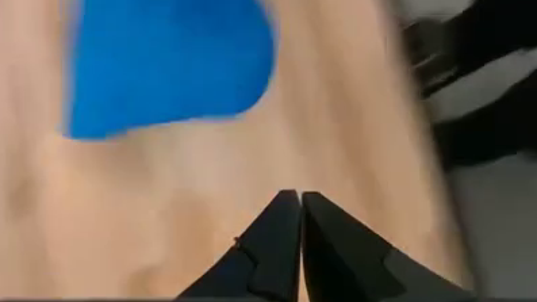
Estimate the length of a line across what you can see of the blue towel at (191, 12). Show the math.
Physical span: about 17.0 cm
Opposite edges: (81, 12), (264, 12)
Span in pixels = 264 - 81 = 183 px
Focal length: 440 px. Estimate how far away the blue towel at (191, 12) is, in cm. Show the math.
Distance = focal length * physical span / span in pixels = 440 * 17.0 / 183 = 40.9 cm
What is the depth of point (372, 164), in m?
0.440
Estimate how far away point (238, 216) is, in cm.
39.7
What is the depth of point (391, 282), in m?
0.062
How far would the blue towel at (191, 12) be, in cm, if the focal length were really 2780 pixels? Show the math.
Distance = focal length * physical span / span in pixels = 2780 * 17.0 / 183 = 258.3 cm
